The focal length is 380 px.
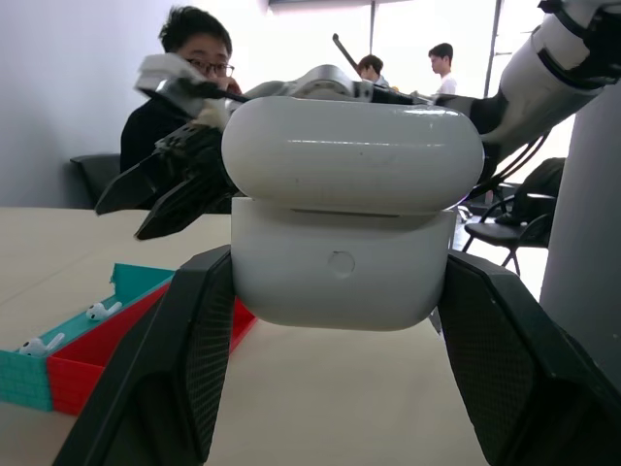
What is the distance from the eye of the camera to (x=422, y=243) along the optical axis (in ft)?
0.270

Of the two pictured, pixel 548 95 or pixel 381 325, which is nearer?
pixel 381 325

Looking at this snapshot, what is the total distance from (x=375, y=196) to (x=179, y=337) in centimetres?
4.3

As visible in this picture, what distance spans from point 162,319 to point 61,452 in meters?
0.022

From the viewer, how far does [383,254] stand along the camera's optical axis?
8.3 centimetres

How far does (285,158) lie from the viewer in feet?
0.242

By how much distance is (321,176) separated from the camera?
0.074m

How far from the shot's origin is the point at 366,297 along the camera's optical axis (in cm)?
8.5

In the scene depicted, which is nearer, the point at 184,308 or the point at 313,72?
the point at 184,308

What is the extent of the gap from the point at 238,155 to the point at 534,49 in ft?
1.024

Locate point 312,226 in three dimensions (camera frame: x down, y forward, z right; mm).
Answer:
(-2, 84, 1)

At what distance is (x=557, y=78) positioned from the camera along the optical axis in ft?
0.936

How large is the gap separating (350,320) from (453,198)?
35 millimetres

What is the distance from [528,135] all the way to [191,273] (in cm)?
34.2

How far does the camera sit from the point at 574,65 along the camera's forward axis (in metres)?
0.274

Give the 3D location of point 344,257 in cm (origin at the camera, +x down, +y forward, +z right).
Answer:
(0.5, 8.4, 0.8)

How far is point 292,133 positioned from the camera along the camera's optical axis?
0.074 meters

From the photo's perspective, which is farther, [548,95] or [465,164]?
[548,95]

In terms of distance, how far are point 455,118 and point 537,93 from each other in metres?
0.286

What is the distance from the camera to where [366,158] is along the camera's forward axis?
73 mm

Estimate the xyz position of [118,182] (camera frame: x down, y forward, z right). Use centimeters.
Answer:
(-3.4, 24.5, -12.3)
